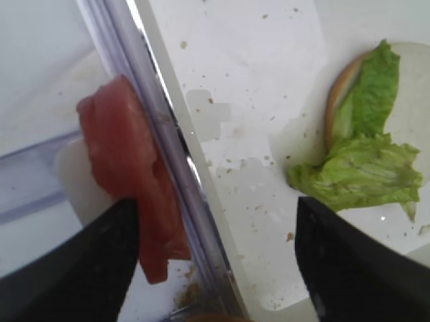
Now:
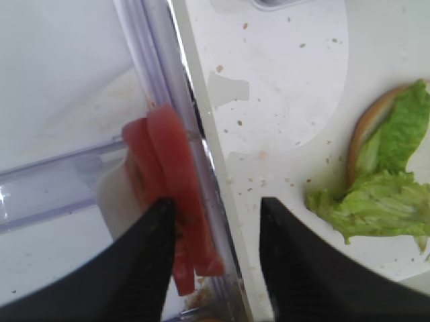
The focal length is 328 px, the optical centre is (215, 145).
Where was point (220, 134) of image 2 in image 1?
[191, 114]
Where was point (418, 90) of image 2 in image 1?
[384, 50]
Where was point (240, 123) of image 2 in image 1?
[211, 101]
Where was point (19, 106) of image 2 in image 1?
out of view
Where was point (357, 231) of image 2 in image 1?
[342, 202]
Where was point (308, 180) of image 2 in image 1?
[288, 157]
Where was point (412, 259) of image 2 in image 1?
[405, 234]
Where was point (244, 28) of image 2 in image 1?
[204, 1]
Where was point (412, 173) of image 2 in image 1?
[389, 134]
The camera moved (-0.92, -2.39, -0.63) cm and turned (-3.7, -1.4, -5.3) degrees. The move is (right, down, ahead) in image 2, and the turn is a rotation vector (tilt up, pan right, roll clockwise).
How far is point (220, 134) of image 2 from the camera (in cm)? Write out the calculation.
In image 1: (191, 114)
Lens distortion: small
Without the rotation = (191, 114) rotated by (3.7, 1.4, 5.3) degrees = (203, 91)
Shift in y = 91 - 134 = -43 px
Pixels from centre = 91 - 145 = -54 px
Depth = (focal length × move down - pixels from centre × move ahead) / shift = (328 × (-2.39) - (-54) × (-0.63)) / (-43) = (-783.92 - 34.02) / (-43) = -817.94 / (-43) = 19.0 cm
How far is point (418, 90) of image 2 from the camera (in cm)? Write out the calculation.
In image 1: (384, 50)
Lens distortion: small
Without the rotation = (384, 50) rotated by (3.7, 1.4, 5.3) degrees = (407, 42)
Shift in y = 42 - 90 = -48 px
Pixels from centre = 42 - 145 = -103 px
Depth = (focal length × move down - pixels from centre × move ahead) / shift = (328 × (-2.39) - (-103) × (-0.63)) / (-48) = (-783.92 - 64.89) / (-48) = -848.81 / (-48) = 17.7 cm
